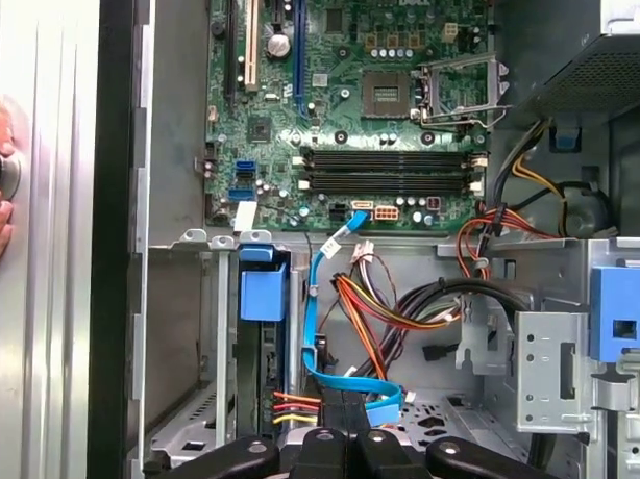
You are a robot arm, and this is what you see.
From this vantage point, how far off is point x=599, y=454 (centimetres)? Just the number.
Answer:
20.6
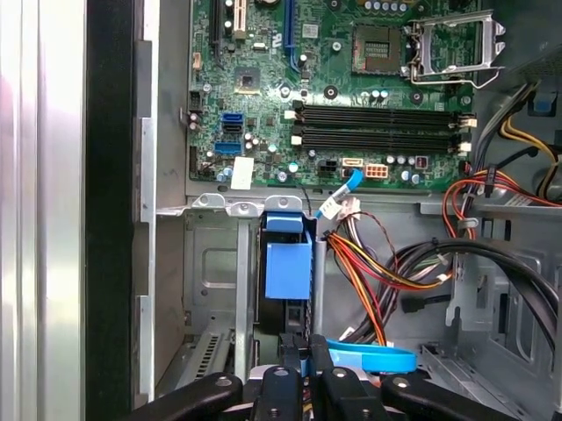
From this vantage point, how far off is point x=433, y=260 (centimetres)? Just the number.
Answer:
29.6
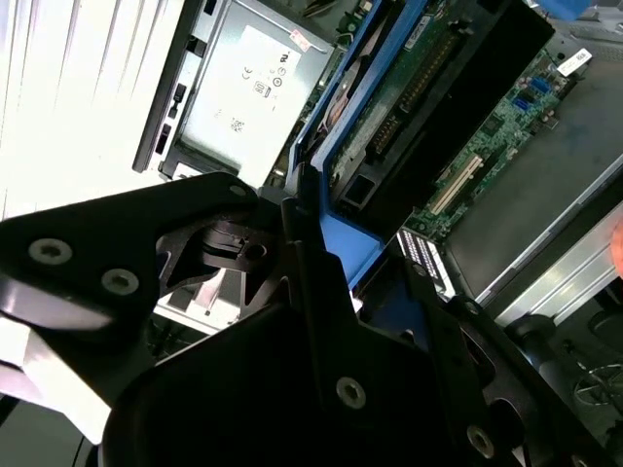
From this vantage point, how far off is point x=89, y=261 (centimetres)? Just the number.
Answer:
6.8
